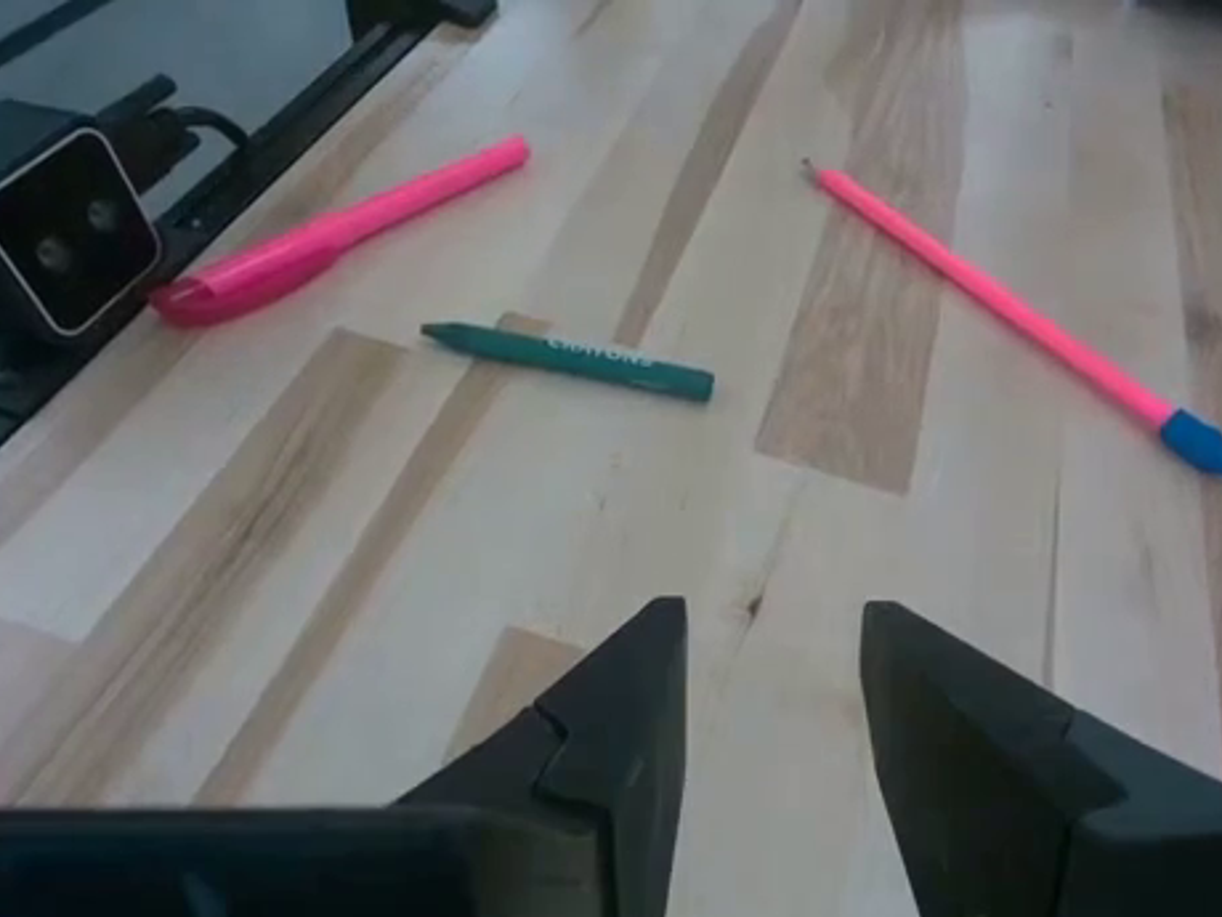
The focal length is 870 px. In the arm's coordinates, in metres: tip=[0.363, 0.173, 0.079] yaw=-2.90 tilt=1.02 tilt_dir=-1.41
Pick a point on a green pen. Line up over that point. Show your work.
Green pen: at (601, 362)
Where the gripper would land: (684, 839)
Gap right in the image ≈ -0.027 m
Gap up in the image ≈ 0.133 m
Image right, in the arm's axes = (cos(yaw), sin(yaw)) = (cos(-2.90), sin(-2.90)) = (-0.971, -0.239)
Image up, in the arm's axes = (-sin(yaw), cos(yaw)) = (0.239, -0.971)
Move = gap right · image right + gap up · image up = -0.027 · (-0.971, -0.239) + 0.133 · (0.239, -0.971) = (0.058, -0.123) m
Target = tip + move = (0.363, 0.173) + (0.058, -0.123) = (0.421, 0.050) m
Distance to move = √(0.058² + (-0.123)²) = 0.136 m
Lined up to begin with (within 0.02 m)? 0.136 ≥ 0.02, so no
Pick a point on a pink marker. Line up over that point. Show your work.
Pink marker: at (259, 275)
Where the gripper would land: (684, 839)
Gap right in the image ≈ -0.132 m
Gap up in the image ≈ 0.154 m
Image right, in the arm's axes = (cos(yaw), sin(yaw)) = (cos(-2.90), sin(-2.90)) = (-0.971, -0.239)
Image up, in the arm's axes = (-sin(yaw), cos(yaw)) = (0.239, -0.971)
Move = gap right · image right + gap up · image up = -0.132 · (-0.971, -0.239) + 0.154 · (0.239, -0.971) = (0.165, -0.118) m
Target = tip + move = (0.363, 0.173) + (0.165, -0.118) = (0.528, 0.055) m
Distance to move = √(0.165² + (-0.118)²) = 0.203 m
Lined up to begin with (within 0.02 m)? 0.203 ≥ 0.02, so no
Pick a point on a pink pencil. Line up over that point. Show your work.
Pink pencil: at (1191, 437)
Where the gripper would land: (684, 839)
Gap right in the image ≈ 0.156 m
Gap up in the image ≈ 0.122 m
Image right, in the arm's axes = (cos(yaw), sin(yaw)) = (cos(-2.90), sin(-2.90)) = (-0.971, -0.239)
Image up, in the arm's axes = (-sin(yaw), cos(yaw)) = (0.239, -0.971)
Move = gap right · image right + gap up · image up = 0.156 · (-0.971, -0.239) + 0.122 · (0.239, -0.971) = (-0.122, -0.156) m
Target = tip + move = (0.363, 0.173) + (-0.122, -0.156) = (0.241, 0.017) m
Distance to move = √((-0.122)² + (-0.156)²) = 0.198 m
Lined up to begin with (within 0.02 m)? 0.198 ≥ 0.02, so no
